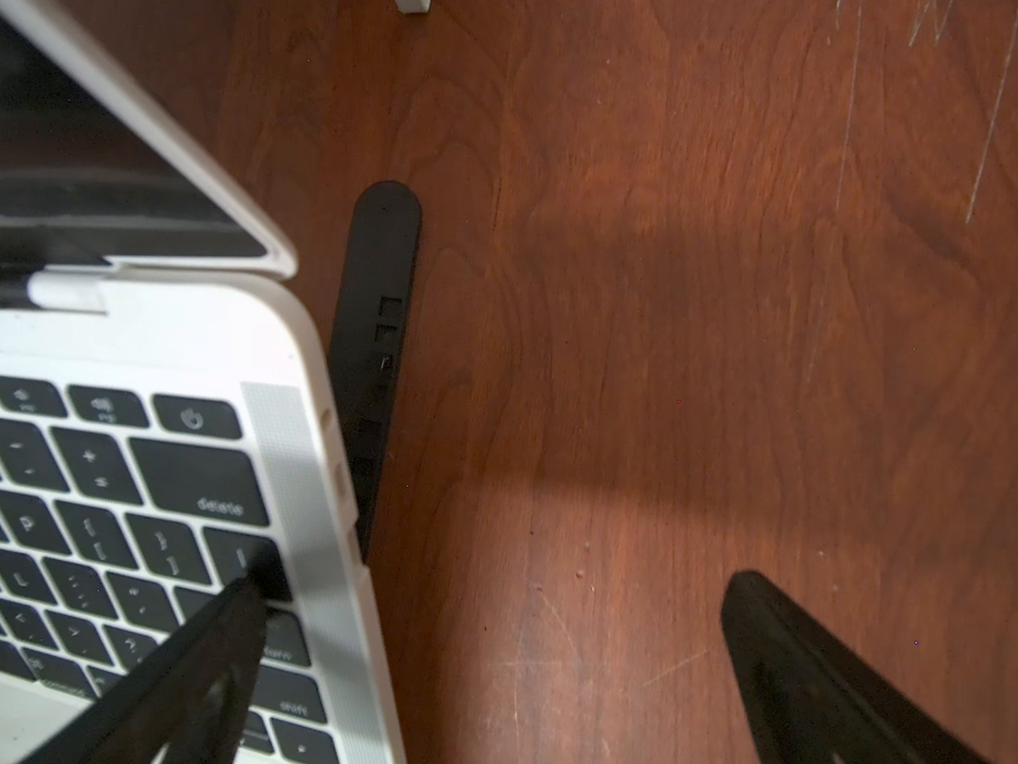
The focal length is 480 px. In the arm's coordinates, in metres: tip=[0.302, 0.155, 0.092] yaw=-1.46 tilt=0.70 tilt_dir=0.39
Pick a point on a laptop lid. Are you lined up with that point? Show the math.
Laptop lid: pixel (44, 120)
Going straight down, the gripper lands at: (554, 529)
Error right in the image ≈ -0.039 m
Error up in the image ≈ 0.063 m
Image right, in the arm's axes = (cos(yaw), sin(yaw)) = (cos(-1.46), sin(-1.46)) = (0.111, -0.994)
Image up, in the arm's axes = (-sin(yaw), cos(yaw)) = (0.994, 0.111)
Move = error right × image right + error up × image up = -0.039 × (0.111, -0.994) + 0.063 × (0.994, 0.111) = (0.058, 0.046) m
Goal = tip + move = (0.302, 0.155) + (0.058, 0.046) = (0.360, 0.201) m
Distance to move = √(0.058² + 0.046²) = 0.074 m
Lined up (within 0.02 m)? 0.074 ≥ 0.02, so no
